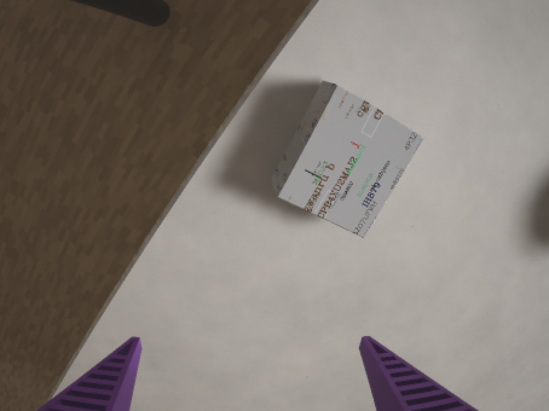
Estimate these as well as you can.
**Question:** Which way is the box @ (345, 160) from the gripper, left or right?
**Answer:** Right

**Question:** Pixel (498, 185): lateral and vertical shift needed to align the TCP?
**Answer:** 205 millimeters to the right; 22 millimeters up

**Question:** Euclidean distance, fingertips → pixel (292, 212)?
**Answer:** 140 millimeters

